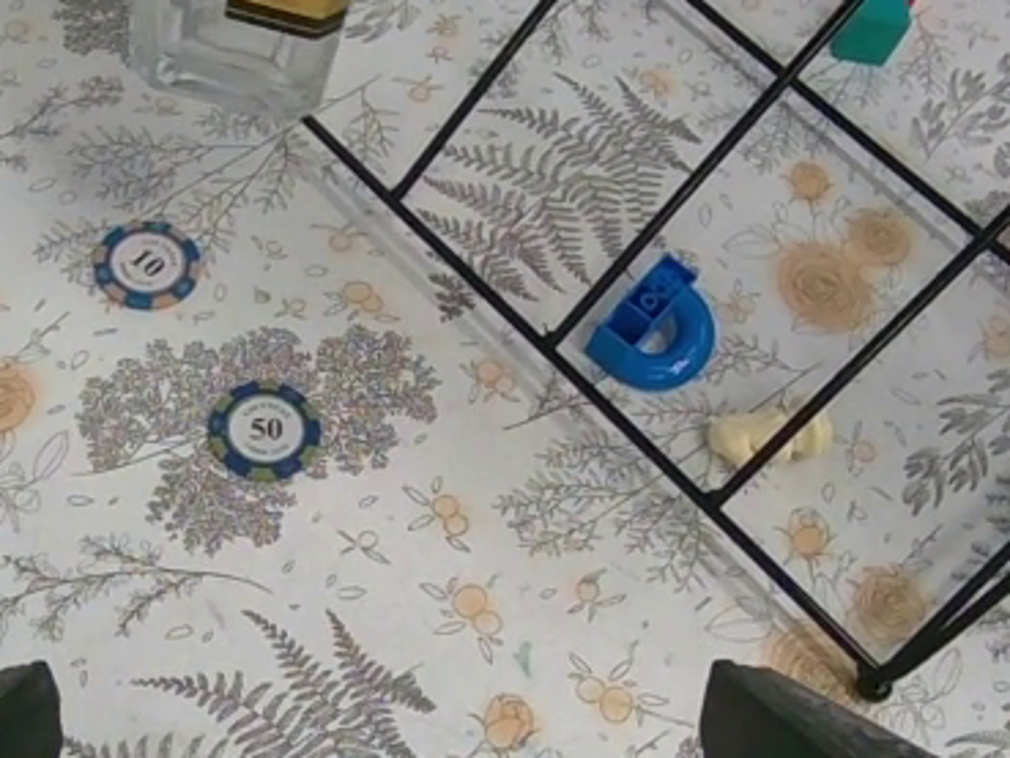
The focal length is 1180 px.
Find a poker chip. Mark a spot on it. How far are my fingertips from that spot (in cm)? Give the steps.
Where the fingertips would meet: at (376, 692), depth ≈ 14.9 cm
Poker chip: at (264, 420), depth ≈ 42.5 cm
Forward = object depth - fingertip depth = 42.5 - 14.9 = 27.6 cm
Right of the fingertips ≈ -4.5 cm
Down from the fingertips ≈ -6.3 cm
Total distance = √(forward² + right² + down²) = √(27.6² + (-4.5)² + (-6.3)²) = 28.7 cm
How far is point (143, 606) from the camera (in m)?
0.394
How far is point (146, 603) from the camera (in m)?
0.394
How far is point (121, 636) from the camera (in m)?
0.389
